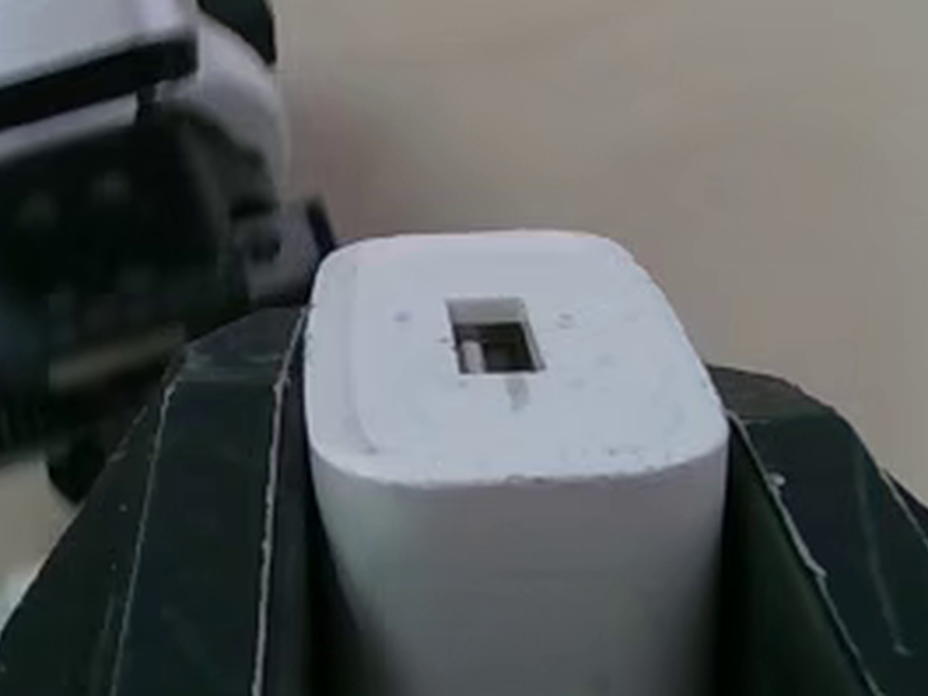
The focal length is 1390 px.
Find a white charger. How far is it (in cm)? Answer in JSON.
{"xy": [509, 452], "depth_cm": 6.8}
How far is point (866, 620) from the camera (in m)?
0.06
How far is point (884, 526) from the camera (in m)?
0.07
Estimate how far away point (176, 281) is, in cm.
18.1
